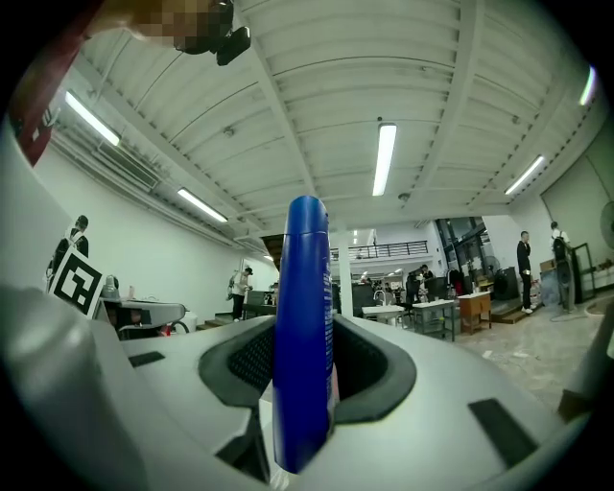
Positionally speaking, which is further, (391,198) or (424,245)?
(424,245)

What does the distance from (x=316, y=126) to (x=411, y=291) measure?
3989 millimetres

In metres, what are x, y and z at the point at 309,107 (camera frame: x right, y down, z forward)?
(0.015, -1.472, 1.247)

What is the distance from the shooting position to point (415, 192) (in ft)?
7.398

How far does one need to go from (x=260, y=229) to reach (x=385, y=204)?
124.46 inches

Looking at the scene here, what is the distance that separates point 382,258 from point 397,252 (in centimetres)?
72.9

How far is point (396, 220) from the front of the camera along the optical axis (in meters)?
3.095

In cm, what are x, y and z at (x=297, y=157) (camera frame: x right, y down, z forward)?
(-13.2, -110.6, 173.2)

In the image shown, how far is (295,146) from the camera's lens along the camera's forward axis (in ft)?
5.117

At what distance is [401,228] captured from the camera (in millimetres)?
5694

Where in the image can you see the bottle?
(303, 326)

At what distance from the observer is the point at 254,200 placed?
9.589 feet

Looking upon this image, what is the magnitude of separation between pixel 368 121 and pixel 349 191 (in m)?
1.358

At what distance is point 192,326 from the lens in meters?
2.426

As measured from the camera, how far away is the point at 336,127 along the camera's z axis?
4.801ft

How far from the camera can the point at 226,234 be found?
4.420 m

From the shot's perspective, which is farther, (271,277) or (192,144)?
(271,277)

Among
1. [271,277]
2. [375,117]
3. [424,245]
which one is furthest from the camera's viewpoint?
[271,277]
